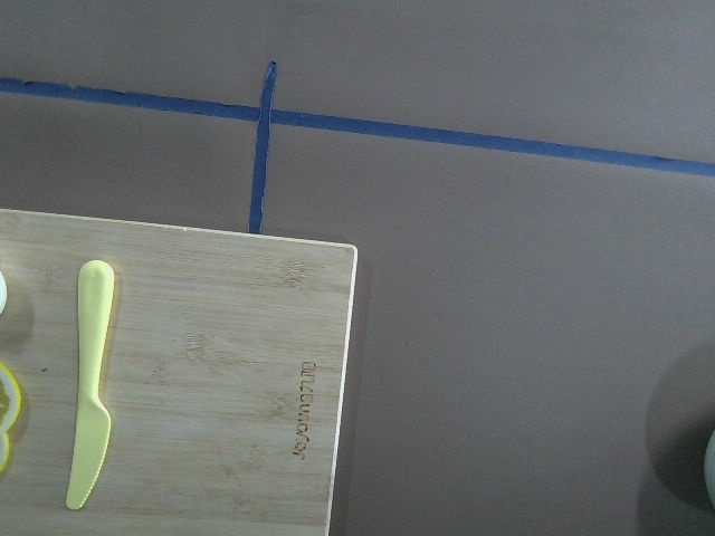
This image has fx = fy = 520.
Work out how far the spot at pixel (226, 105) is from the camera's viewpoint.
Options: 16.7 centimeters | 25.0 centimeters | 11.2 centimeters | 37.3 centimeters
37.3 centimeters

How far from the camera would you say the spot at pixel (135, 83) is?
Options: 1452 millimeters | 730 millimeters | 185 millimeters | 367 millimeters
367 millimeters

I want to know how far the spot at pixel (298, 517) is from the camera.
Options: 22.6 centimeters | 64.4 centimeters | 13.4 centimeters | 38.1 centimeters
38.1 centimeters

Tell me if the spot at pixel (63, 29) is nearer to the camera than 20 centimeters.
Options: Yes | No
No

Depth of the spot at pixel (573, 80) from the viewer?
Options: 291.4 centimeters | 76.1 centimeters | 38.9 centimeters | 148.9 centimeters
38.9 centimeters

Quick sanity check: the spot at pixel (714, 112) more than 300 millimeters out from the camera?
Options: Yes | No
Yes

